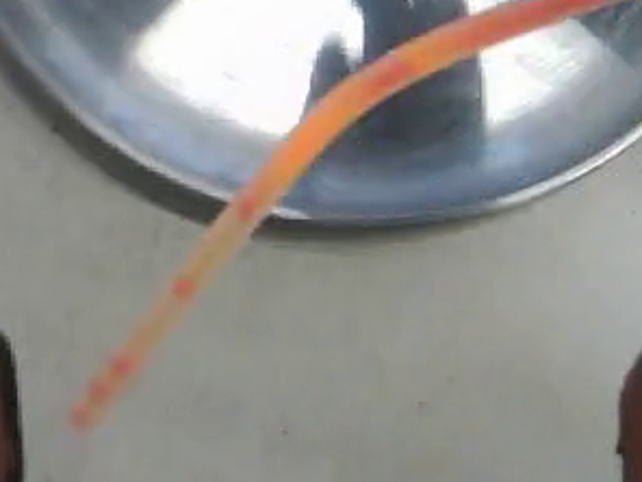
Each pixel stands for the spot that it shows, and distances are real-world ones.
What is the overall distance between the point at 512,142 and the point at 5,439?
0.22 meters

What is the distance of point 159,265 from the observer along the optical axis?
0.986ft

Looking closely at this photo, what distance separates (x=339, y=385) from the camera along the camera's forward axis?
0.30m

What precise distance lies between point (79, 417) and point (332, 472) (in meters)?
0.07

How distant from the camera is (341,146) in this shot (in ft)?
1.01

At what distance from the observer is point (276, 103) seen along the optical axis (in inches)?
12.15

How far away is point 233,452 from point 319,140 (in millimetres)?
88

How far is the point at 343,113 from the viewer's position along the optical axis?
0.987 feet

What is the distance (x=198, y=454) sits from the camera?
0.966ft

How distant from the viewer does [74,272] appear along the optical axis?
0.30 meters

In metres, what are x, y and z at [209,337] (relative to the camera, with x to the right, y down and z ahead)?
(-0.031, 0.026, 0.299)

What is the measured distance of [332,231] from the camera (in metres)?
0.30

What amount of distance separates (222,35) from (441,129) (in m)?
0.07

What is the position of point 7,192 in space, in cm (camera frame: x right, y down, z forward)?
(-8.8, -1.4, 29.9)

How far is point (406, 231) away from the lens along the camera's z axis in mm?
307

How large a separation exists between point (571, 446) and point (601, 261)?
0.05 m

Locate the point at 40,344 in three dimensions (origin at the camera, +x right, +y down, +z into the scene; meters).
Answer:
(-0.076, 0.028, 0.295)

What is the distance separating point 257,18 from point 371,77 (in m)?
0.04
